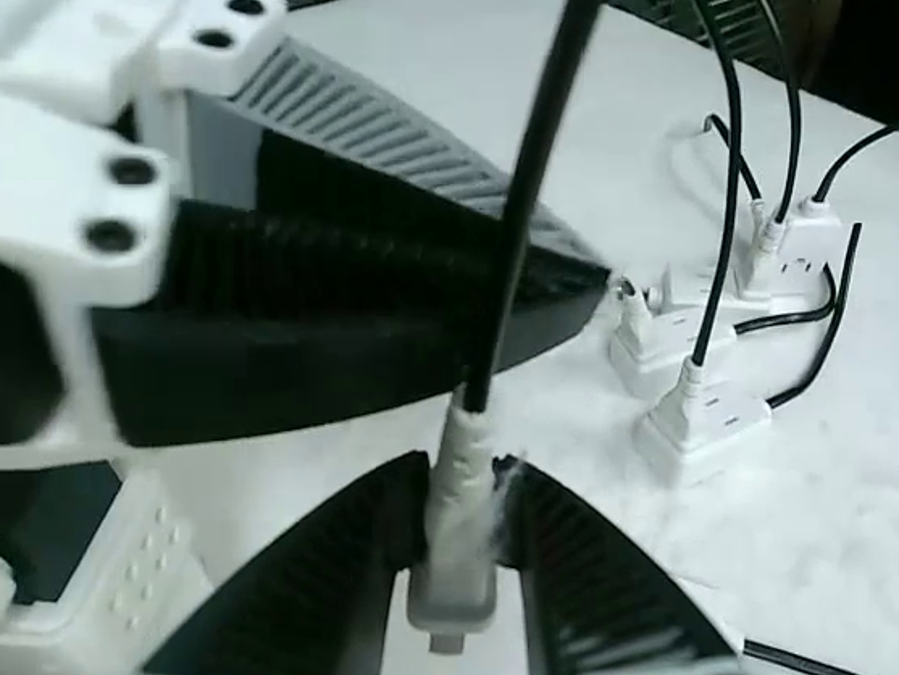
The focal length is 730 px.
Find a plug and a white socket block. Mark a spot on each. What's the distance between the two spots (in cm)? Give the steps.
Plug: at (702, 428), depth ≈ 30.0 cm
White socket block: at (649, 349), depth ≈ 32.8 cm
Offset in the image plane ≈ 3.6 cm
Depth offset = 32.8 - 30.0 = 2.8 cm
Straight-line distance = √(offset in the image plane² + depth offset²) = √(3.6² + 2.8²) = 4.6 cm
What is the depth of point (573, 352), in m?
0.342
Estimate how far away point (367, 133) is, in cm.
10.9
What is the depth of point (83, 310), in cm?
7.8
